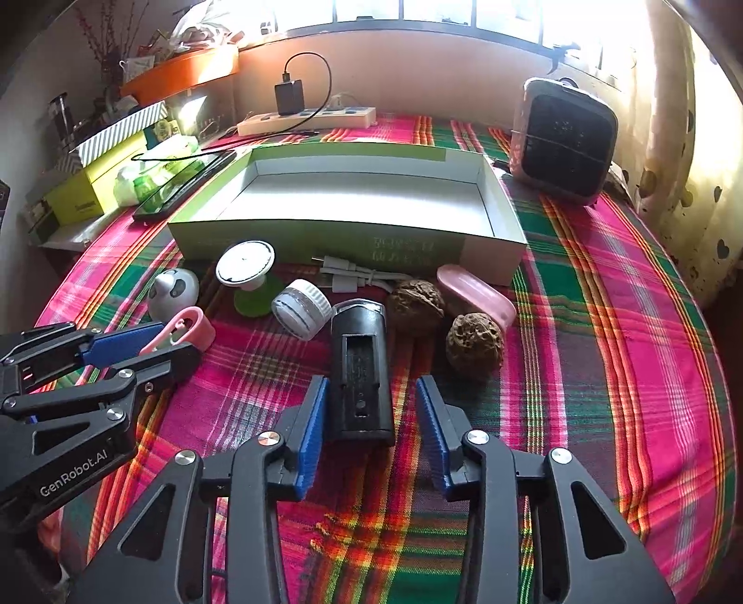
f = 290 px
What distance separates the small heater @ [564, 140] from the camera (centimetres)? 19.8
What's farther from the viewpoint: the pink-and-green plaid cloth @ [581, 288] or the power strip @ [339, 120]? power strip
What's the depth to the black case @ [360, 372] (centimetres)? 11.1
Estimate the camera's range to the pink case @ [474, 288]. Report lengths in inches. 5.4
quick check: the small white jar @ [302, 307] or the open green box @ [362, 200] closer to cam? small white jar
